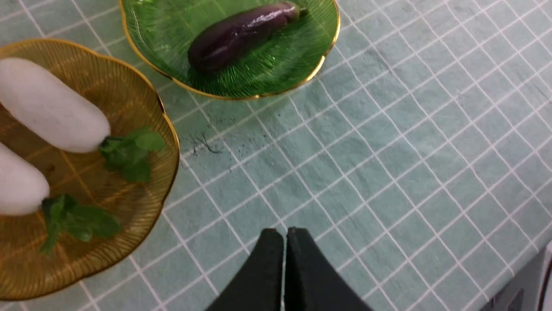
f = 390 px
Question: What distance separates pixel (318, 139) from the camera (millimeters)?
Answer: 458

Question: Find the distance between the blue tablecloth at (388, 151) and the camera. I need it in millimeters.
Answer: 470

Question: Tell me how far it is between the blue tablecloth at (388, 151) and pixel (296, 255). I need it in millimeters.
Answer: 396

Question: which is deeper pixel (296, 255) or the amber plate at (129, 207)
Answer: amber plate at (129, 207)

